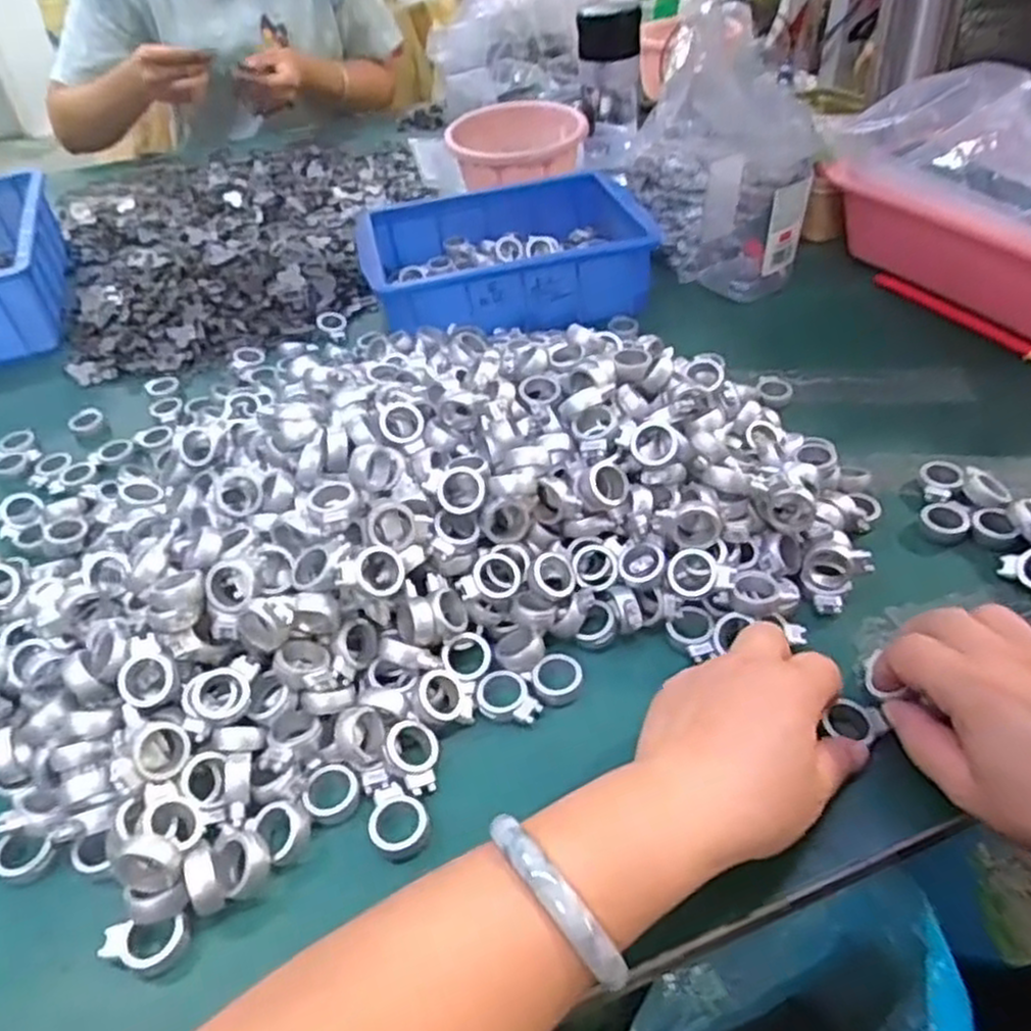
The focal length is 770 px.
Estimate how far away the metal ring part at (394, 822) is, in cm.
34.4
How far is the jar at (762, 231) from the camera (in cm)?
66.9
